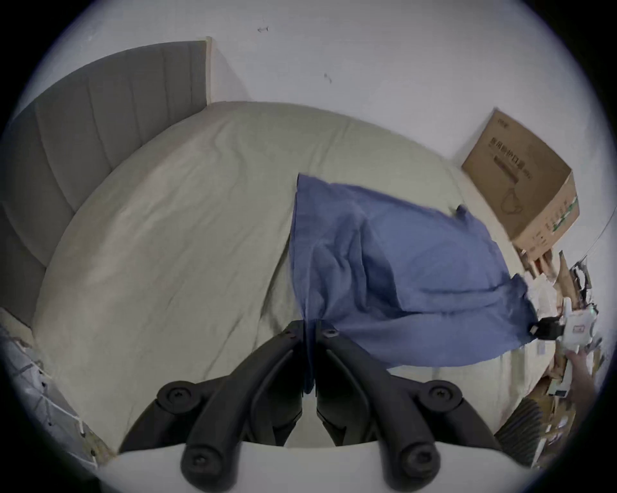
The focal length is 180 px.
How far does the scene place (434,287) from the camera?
0.227 metres

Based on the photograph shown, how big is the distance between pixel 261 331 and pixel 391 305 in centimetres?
15.4

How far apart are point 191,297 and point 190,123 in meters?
0.638

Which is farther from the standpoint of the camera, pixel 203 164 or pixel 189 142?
pixel 189 142

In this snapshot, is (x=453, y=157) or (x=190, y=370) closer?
(x=190, y=370)

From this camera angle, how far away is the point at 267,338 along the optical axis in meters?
0.173

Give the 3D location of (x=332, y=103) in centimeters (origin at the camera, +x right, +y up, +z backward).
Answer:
(11.2, 69.2, -69.5)

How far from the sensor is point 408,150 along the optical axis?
612mm

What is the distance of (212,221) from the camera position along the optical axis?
9.50 inches

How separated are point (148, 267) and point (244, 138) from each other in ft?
1.262

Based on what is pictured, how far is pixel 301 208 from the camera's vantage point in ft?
0.922

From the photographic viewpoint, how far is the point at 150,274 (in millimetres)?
178

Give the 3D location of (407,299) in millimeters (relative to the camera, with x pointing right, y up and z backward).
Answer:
(126, -66, -205)

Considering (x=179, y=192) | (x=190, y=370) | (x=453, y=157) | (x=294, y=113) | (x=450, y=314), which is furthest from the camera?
(x=453, y=157)

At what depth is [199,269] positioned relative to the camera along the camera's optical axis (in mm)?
199

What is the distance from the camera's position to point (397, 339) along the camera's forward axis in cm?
17.4

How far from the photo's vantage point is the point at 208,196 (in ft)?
0.875

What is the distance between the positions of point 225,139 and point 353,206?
1.235ft

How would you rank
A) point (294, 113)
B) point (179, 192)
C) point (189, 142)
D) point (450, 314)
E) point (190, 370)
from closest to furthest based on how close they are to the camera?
1. point (190, 370)
2. point (450, 314)
3. point (179, 192)
4. point (189, 142)
5. point (294, 113)

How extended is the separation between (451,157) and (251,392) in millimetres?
1299

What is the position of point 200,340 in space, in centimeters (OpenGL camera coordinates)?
(-11.5, -9.9, -15.5)

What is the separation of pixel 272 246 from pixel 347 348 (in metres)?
0.182

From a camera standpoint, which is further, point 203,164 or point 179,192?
point 203,164
